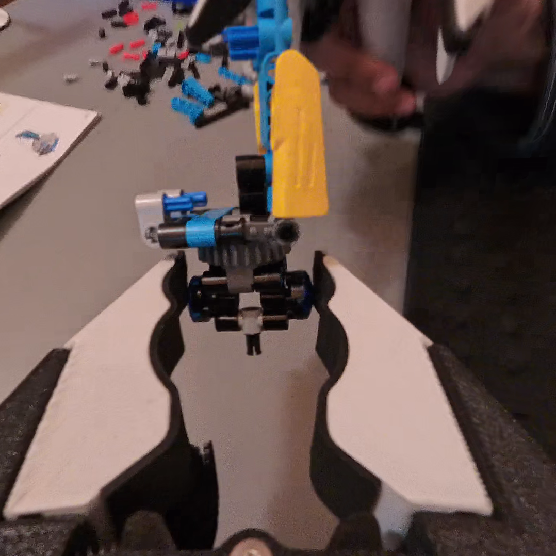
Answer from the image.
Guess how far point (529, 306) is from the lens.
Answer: 22 cm
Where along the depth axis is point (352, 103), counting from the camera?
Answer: 23 cm
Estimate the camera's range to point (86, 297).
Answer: 24 cm
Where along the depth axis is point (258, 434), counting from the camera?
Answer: 20 cm
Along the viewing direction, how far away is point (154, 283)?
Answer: 11 cm
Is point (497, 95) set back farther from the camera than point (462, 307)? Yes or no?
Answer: Yes
